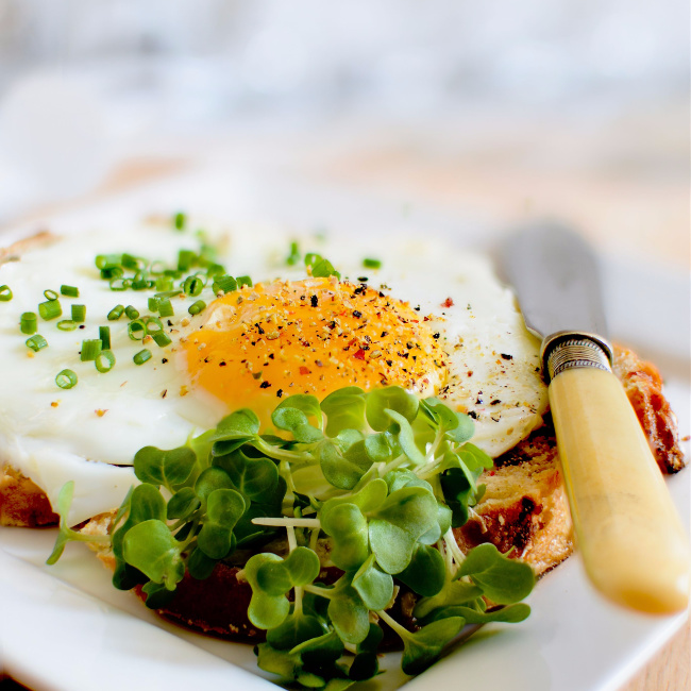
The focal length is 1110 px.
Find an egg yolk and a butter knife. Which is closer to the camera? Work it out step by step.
Egg yolk: at (310, 343), depth ≈ 20.9 cm
Butter knife: at (599, 428), depth ≈ 17.1 cm
Compare the depths: 17.1 < 20.9
Closer to the camera: butter knife
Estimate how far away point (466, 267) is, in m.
0.266
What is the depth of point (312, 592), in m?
0.166
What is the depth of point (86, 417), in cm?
20.1
